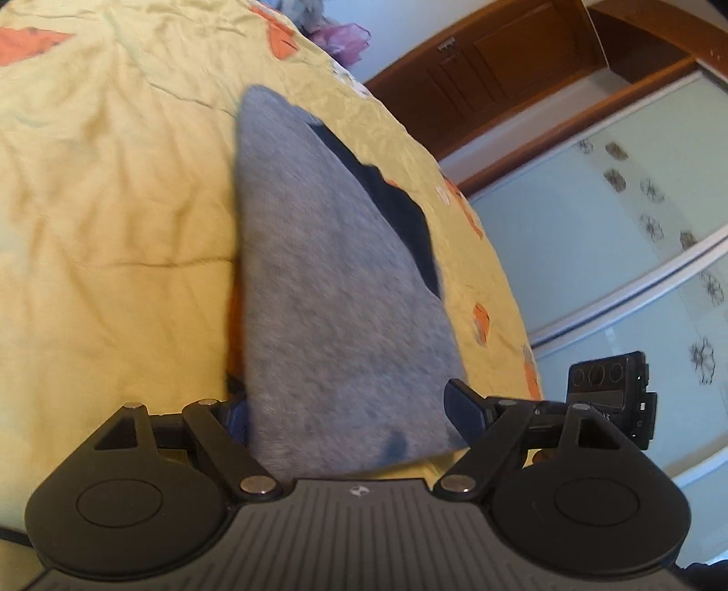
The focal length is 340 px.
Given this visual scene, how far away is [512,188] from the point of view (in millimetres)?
1337

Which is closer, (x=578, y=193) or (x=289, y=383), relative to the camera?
(x=289, y=383)

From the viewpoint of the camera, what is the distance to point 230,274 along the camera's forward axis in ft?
0.520

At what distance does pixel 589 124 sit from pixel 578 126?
0.064 metres

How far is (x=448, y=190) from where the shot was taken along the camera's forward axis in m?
0.713

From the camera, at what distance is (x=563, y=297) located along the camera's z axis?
1025mm

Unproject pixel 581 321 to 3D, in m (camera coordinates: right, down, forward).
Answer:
(0.730, 0.061, 0.944)

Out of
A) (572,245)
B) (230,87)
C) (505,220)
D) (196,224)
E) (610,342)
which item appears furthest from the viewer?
(505,220)

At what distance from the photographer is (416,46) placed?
5.726 ft

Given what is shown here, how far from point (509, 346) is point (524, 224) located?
0.909m

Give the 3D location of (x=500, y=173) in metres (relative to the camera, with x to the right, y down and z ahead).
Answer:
(0.640, -0.584, 1.361)

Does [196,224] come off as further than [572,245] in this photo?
No

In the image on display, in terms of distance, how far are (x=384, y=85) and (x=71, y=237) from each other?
7.724 feet

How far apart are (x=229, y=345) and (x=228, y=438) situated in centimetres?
7.0

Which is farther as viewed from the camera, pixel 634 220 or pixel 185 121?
pixel 634 220

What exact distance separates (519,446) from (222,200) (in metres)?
0.179

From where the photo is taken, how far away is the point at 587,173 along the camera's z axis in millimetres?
1089

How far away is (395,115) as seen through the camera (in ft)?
7.020

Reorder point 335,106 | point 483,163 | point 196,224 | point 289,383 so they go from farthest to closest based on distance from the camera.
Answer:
point 483,163 → point 335,106 → point 196,224 → point 289,383

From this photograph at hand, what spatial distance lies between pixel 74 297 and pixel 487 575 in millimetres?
137

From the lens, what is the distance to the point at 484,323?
0.468 meters

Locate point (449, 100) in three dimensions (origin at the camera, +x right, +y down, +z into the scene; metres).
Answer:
(0.649, -1.448, 2.066)

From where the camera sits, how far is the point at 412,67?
6.041 ft
